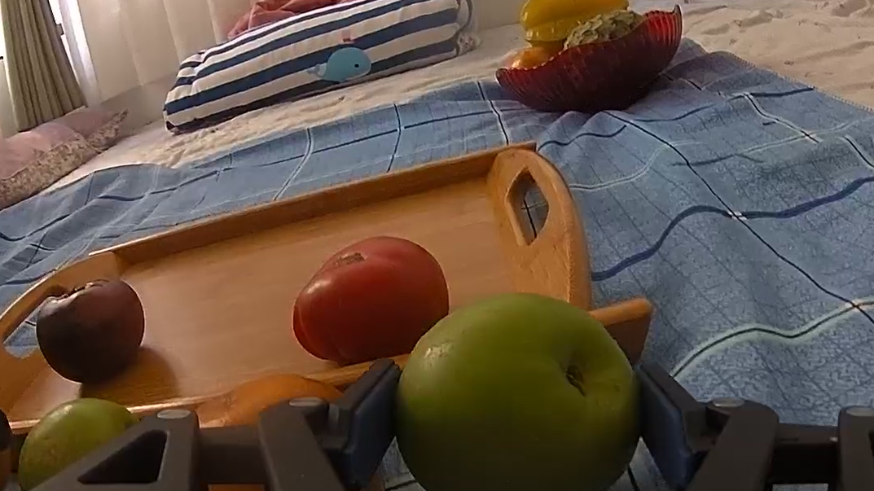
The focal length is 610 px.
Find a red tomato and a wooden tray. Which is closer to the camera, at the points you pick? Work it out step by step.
Red tomato: at (378, 295), depth: about 21.9 cm
Wooden tray: at (215, 284), depth: about 34.7 cm
Compare the depths: 21.9 < 34.7
Answer: red tomato
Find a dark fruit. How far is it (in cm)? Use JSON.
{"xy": [93, 329], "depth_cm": 24.0}
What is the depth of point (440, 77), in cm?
98.7
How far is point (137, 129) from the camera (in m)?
1.635
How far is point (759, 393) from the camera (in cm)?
16.3
